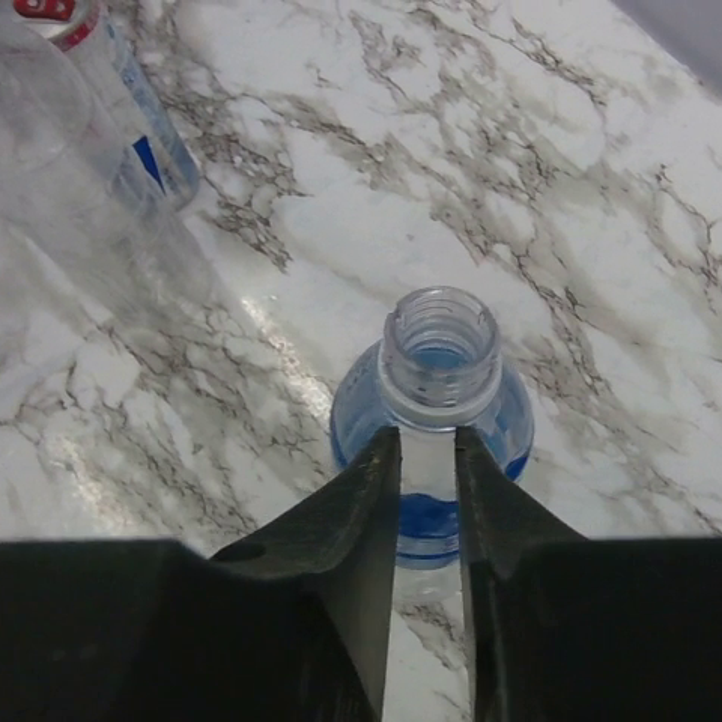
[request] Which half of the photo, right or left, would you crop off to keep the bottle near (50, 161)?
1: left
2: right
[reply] 2
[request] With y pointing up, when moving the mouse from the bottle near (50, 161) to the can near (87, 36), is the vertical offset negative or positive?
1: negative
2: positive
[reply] 2
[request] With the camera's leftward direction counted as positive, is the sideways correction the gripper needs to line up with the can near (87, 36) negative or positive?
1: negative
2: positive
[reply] 2
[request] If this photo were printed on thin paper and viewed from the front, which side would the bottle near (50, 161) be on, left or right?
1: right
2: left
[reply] 2
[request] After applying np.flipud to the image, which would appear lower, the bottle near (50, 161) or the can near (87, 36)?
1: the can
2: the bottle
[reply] 1
